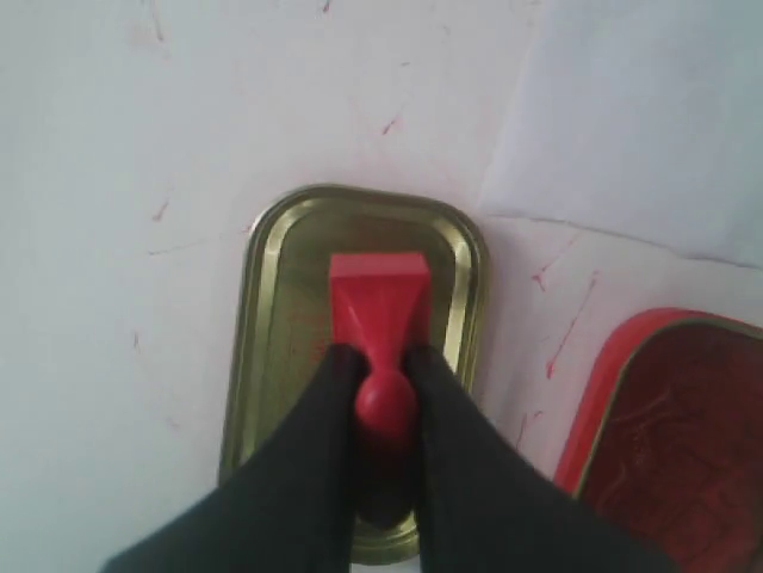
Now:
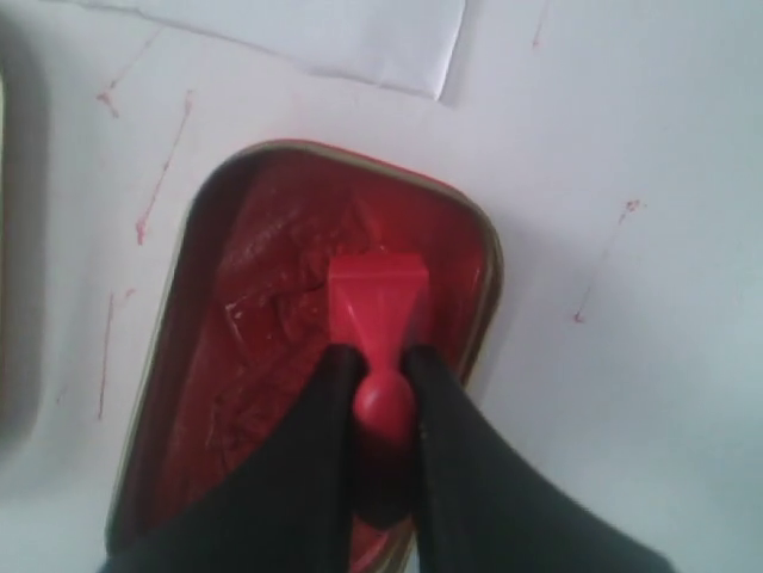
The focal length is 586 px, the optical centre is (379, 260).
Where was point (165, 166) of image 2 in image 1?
[572, 324]
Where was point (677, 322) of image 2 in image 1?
out of view
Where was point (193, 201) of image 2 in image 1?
[597, 351]
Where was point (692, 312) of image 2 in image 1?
out of view
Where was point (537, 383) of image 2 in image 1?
out of view
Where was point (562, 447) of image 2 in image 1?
out of view
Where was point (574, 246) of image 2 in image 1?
out of view
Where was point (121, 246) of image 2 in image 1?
[535, 380]
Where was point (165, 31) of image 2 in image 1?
[583, 233]
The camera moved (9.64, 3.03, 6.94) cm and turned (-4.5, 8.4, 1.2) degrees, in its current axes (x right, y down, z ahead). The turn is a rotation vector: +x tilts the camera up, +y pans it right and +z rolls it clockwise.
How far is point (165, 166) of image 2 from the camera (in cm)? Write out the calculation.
Match in image 1: (572, 324)
Lens distortion: small
Corrected for the turn = (572, 324) rotated by (4.5, -8.4, -1.2) degrees = (481, 273)
Parallax in x = 481 - 165 = 316 px
Pixels from centre = 481 - 379 = 102 px
Depth = (focal length × move right - pixels from centre × move ahead) / parallax = (586 × 9.64 - 102 × 6.94) / 316 = (5649.04 - 707.88) / 316 = 4941.16 / 316 = 15.6 cm
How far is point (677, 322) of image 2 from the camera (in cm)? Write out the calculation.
Match in image 1: out of view, so can't triangulate
Depth by eye ≈ 18.8 cm
